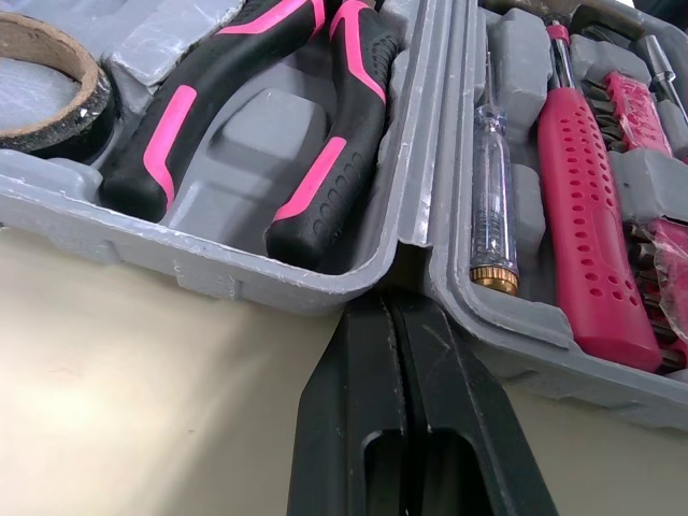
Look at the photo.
(1) Relative to the surface at 616,320, how far back does the surface at 294,75 sit?
Solution: Around 35 millimeters, I think.
(2) Tell me the distance between the camera and the surface at 204,431.
Solution: Roughly 81 millimeters from the viewpoint.
(3) Depth reading at the surface at 539,243?
Solution: Around 108 millimeters.
